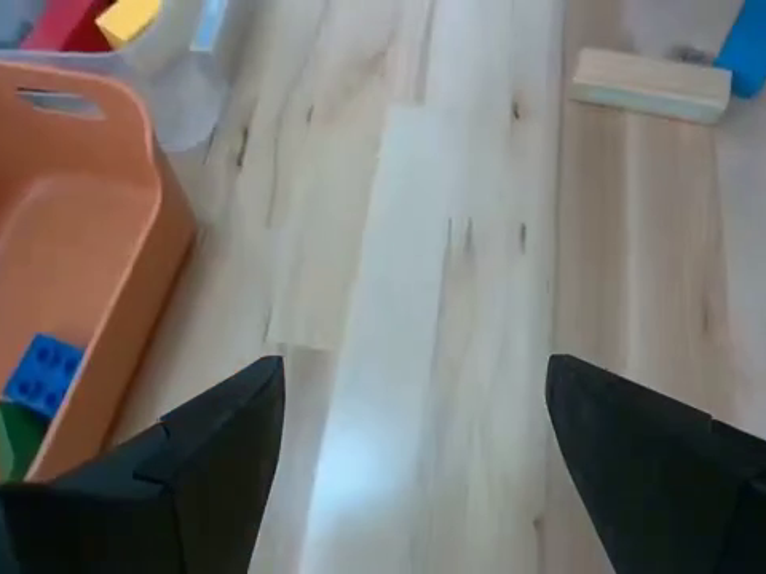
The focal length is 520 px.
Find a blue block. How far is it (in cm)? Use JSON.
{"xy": [45, 372], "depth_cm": 23.8}
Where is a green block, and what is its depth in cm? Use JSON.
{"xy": [16, 424], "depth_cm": 22.6}
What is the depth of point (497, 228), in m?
0.262
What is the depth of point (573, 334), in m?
0.239
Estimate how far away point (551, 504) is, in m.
0.215
